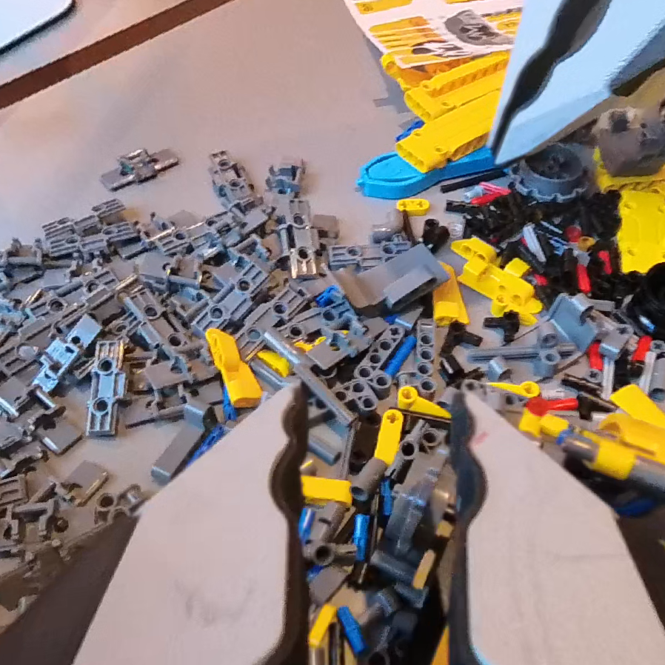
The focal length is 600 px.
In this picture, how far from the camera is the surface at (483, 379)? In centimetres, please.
24.2 centimeters
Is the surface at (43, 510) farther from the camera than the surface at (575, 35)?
nope
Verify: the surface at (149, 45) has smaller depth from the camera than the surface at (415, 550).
nope
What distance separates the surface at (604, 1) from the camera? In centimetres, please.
25.7 centimeters
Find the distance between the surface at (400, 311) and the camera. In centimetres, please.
26.1 centimeters
